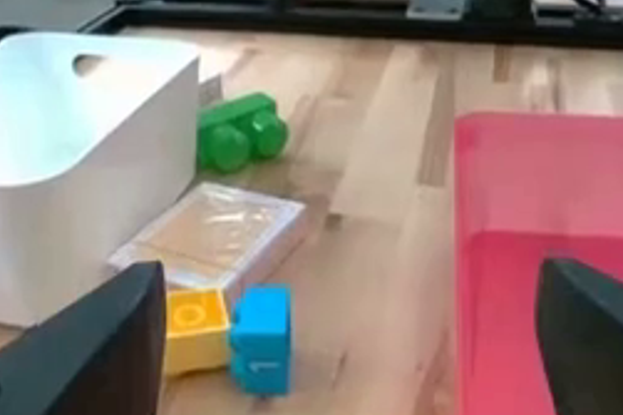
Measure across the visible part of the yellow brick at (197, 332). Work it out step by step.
Real span ≈ 3.4 cm
Endpoints: (197, 291), (197, 369)
Span in pixels = 369 − 291 = 78 px
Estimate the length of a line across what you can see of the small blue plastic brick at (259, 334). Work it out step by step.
Real span ≈ 4.4 cm
Endpoints: (259, 287), (259, 393)
Span in pixels = 393 − 287 = 106 px
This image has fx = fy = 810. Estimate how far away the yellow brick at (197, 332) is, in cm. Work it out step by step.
Distance = focal length × real span / span in pixels = 810 × 3.4 / 78 = 35.3 cm
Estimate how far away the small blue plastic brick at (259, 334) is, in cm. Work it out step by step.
Distance = focal length × real span / span in pixels = 810 × 4.4 / 106 = 33.6 cm
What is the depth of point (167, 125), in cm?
45.2
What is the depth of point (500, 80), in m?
0.64
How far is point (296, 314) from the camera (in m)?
0.38
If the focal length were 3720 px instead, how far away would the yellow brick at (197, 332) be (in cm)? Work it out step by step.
Distance = focal length × real span / span in pixels = 3720 × 3.4 / 78 = 162.2 cm
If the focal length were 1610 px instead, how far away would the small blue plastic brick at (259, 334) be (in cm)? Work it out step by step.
Distance = focal length × real span / span in pixels = 1610 × 4.4 / 106 = 66.8 cm
